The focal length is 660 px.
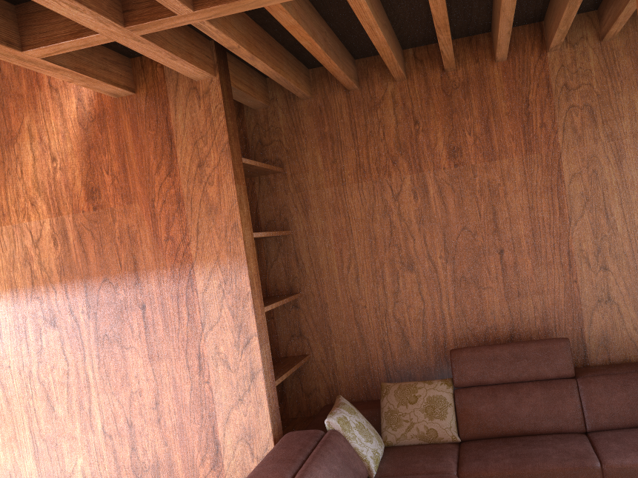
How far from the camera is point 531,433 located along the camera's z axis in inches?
130

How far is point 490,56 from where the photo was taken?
3.66 m

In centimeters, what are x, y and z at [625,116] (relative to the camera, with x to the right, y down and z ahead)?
(165, -66, 350)

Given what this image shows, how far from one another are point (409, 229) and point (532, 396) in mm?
1139

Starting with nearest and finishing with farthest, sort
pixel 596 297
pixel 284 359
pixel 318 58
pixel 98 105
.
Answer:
pixel 318 58
pixel 98 105
pixel 596 297
pixel 284 359

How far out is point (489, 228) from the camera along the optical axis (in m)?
3.69

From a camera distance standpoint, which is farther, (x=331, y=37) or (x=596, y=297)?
(x=596, y=297)

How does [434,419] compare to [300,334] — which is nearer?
[434,419]

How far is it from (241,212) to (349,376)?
1328 millimetres

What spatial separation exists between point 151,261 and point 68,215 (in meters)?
0.51

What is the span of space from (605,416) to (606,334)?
1.71 ft

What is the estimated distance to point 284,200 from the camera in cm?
397

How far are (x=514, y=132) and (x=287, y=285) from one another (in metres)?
1.59

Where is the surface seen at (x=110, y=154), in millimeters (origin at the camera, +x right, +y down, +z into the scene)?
(-1036, -420, 3302)

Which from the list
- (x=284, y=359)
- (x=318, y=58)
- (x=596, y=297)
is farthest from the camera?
(x=284, y=359)

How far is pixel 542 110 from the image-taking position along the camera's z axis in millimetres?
3605

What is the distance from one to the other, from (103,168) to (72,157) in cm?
18

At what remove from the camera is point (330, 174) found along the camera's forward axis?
390 centimetres

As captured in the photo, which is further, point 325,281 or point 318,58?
point 325,281

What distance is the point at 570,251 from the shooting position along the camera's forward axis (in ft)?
11.8

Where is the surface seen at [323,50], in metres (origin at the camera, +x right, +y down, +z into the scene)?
(0.02, -0.85, 2.97)

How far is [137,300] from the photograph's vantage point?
130 inches

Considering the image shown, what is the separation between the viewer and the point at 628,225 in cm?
351
